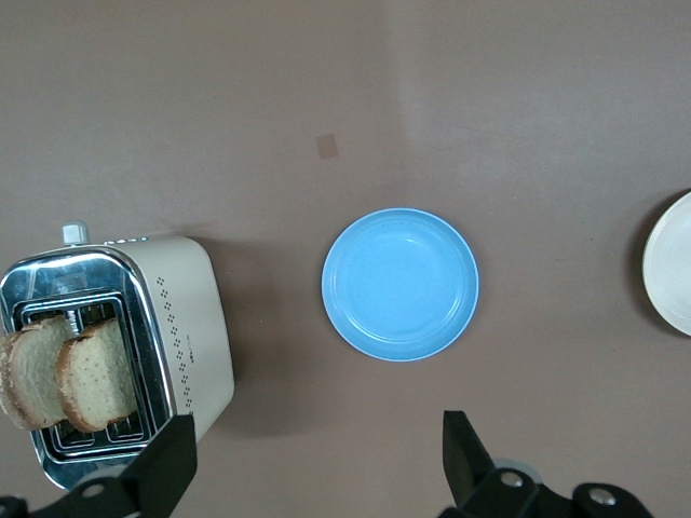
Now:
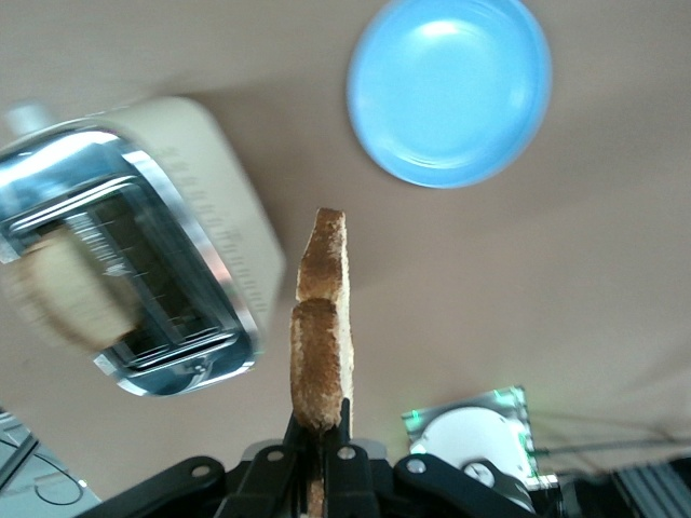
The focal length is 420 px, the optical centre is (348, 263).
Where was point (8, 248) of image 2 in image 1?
[7, 324]
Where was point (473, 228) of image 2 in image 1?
[407, 401]
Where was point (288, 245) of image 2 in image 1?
[242, 379]
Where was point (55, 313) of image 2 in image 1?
[16, 385]
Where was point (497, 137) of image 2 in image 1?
[435, 328]
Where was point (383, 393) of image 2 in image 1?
out of view
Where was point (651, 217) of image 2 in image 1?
[570, 430]
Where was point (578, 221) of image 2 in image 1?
[503, 418]
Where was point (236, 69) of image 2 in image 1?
[240, 230]
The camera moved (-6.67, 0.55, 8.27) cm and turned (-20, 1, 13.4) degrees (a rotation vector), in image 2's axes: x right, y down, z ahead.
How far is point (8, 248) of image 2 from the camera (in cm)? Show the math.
Match in image 1: (7, 324)
Lens distortion: small
Corrected for the turn = (7, 324) rotated by (20, -1, -13.4) degrees = (9, 256)
Disparity in y = 256 - 248 = 8 px, too small to triangulate
Depth ~ 32.6 cm
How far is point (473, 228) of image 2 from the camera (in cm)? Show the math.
Match in image 1: (407, 401)
Lens distortion: small
Corrected for the turn = (407, 401) rotated by (20, -1, -13.4) degrees = (409, 235)
Disparity in x = 409 - 473 = -64 px
Pixels from centre = 409 - 348 = 61 px
Depth = (focal length * move right - pixels from centre * move ahead) / disparity = (420 * (-6.67) - 61 * 8.27) / (-64) = (-2801.4 - 504.47) / (-64) = -3305.87 / (-64) = 51.7 cm
